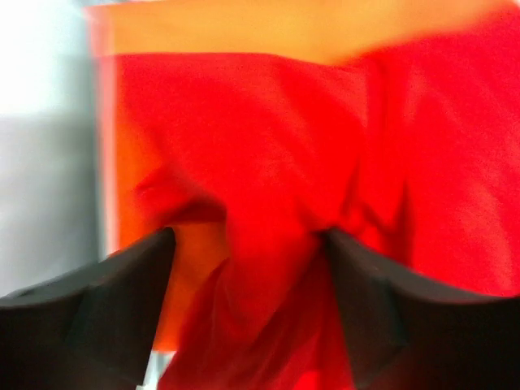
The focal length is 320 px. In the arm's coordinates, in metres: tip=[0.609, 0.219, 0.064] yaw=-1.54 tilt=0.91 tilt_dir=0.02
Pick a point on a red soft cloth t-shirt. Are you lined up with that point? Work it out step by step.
Red soft cloth t-shirt: pixel (268, 131)
Where the gripper would land if lowered vertically: (249, 234)
Gap right in the picture ≈ 0.008 m
Gap up in the picture ≈ 0.046 m
Picture right, in the arm's axes = (cos(yaw), sin(yaw)) = (cos(-1.54), sin(-1.54)) = (0.031, -1.000)
Picture up, in the arm's axes = (-sin(yaw), cos(yaw)) = (1.000, 0.031)
Move = gap right × picture right + gap up × picture up = 0.008 × (0.031, -1.000) + 0.046 × (1.000, 0.031) = (0.046, -0.007) m
Target = tip + move = (0.609, 0.219) + (0.046, -0.007) = (0.655, 0.212) m
Length of the move = √(0.046² + (-0.007)²) = 0.047 m
Lined up (within 0.02 m)? 0.047 ≥ 0.02, so no
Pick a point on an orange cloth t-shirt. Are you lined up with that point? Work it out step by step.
Orange cloth t-shirt: pixel (244, 27)
Where the gripper would land if lowered vertically: (249, 234)
Gap right in the picture ≈ -0.003 m
Gap up in the picture ≈ 0.108 m
Picture right, in the arm's axes = (cos(yaw), sin(yaw)) = (cos(-1.54), sin(-1.54)) = (0.031, -1.000)
Picture up, in the arm's axes = (-sin(yaw), cos(yaw)) = (1.000, 0.031)
Move = gap right × picture right + gap up × picture up = -0.003 × (0.031, -1.000) + 0.108 × (1.000, 0.031) = (0.108, 0.006) m
Target = tip + move = (0.609, 0.219) + (0.108, 0.006) = (0.717, 0.225) m
Length of the move = √(0.108² + 0.006²) = 0.108 m
Lined up (within 0.02 m)? 0.108 ≥ 0.02, so no
